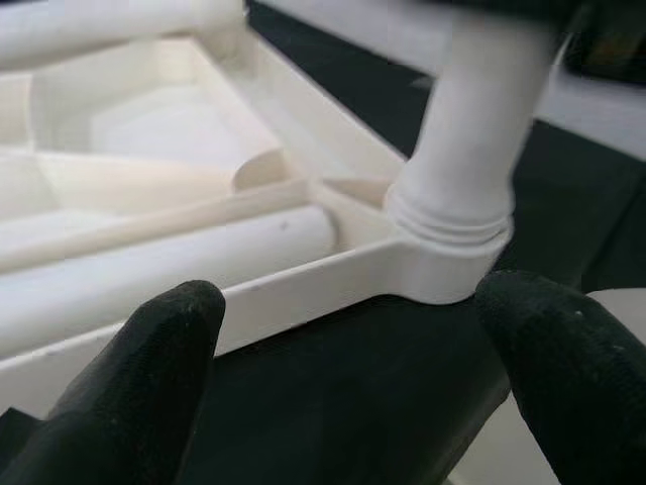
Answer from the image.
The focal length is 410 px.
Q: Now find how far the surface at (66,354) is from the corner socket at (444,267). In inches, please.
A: 5.2 in
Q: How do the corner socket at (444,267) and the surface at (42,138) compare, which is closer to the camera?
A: The corner socket at (444,267)
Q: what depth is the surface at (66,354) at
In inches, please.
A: 4.2 in
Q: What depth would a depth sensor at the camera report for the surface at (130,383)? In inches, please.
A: 2.4 in
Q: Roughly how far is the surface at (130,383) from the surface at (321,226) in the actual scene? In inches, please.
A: 4.5 in
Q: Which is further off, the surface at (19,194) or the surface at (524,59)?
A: The surface at (19,194)
